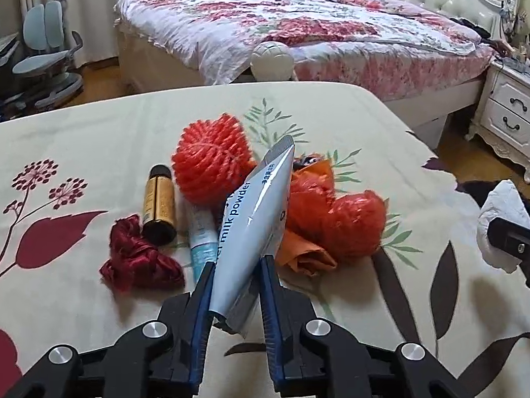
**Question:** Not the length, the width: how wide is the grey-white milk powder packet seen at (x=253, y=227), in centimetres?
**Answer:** 2.6 cm.

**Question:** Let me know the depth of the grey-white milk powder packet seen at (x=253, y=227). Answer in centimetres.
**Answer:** 11.9 cm.

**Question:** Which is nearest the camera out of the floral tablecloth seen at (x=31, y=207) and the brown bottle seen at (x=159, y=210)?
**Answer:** The brown bottle.

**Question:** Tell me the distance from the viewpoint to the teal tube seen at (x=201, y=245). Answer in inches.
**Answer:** 7.9 in.

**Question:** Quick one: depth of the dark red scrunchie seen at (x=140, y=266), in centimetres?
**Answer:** 17.5 cm.

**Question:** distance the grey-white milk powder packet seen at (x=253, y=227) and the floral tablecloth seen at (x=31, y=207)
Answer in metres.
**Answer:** 0.232 m.

